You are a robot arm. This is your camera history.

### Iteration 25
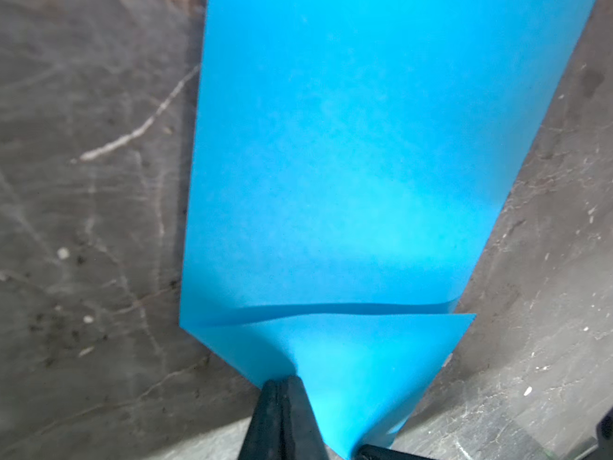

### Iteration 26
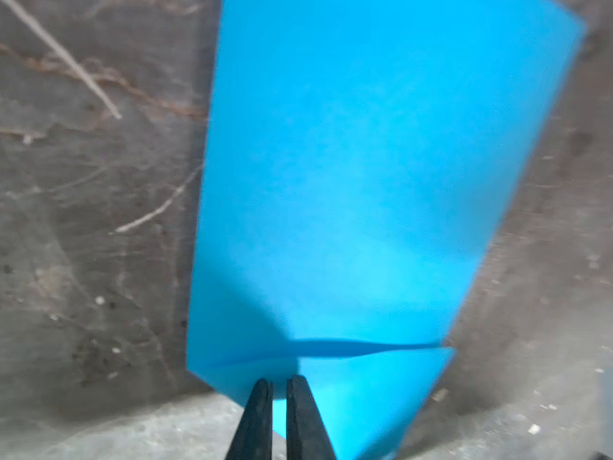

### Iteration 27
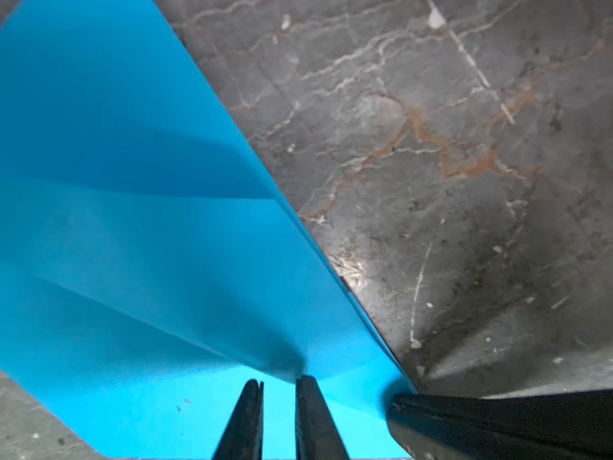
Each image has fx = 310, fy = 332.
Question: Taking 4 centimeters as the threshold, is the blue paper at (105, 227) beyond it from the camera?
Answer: Yep.

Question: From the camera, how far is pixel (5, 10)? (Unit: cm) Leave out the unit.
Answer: 6.2

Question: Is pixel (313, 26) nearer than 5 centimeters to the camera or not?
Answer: Nope.

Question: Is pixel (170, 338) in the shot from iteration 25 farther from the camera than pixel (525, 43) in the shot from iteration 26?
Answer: Nope.

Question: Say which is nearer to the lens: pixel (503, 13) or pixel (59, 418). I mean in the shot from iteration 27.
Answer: pixel (503, 13)

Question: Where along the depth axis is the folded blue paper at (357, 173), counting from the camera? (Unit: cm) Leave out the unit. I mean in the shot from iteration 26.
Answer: 8.8

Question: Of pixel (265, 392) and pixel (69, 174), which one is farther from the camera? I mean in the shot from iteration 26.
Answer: pixel (265, 392)

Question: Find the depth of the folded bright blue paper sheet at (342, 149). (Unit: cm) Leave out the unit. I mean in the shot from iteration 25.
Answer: 7.6

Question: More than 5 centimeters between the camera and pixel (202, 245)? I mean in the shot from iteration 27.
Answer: Yep.

